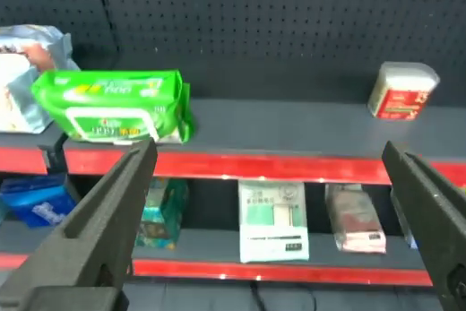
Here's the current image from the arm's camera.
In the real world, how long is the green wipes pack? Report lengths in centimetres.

~20.3 cm

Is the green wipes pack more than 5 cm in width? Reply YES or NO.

YES

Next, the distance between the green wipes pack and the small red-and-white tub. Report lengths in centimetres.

~44.0 cm

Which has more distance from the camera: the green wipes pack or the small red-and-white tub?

the small red-and-white tub

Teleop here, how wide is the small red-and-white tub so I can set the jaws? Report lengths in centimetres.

~8.7 cm

